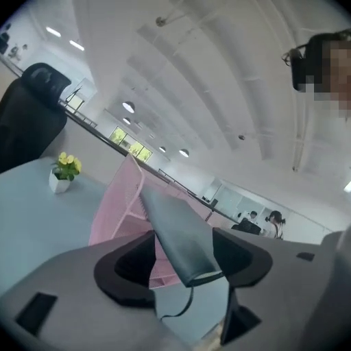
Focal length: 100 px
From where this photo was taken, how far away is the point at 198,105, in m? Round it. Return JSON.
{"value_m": 3.0}
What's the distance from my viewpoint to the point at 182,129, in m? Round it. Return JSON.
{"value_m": 4.5}
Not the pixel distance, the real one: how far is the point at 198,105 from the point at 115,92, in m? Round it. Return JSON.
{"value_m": 3.8}
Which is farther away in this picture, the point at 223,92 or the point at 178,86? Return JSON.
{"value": "point at 178,86"}
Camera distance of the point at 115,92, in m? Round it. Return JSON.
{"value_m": 3.6}
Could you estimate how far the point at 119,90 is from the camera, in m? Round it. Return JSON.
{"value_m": 3.5}
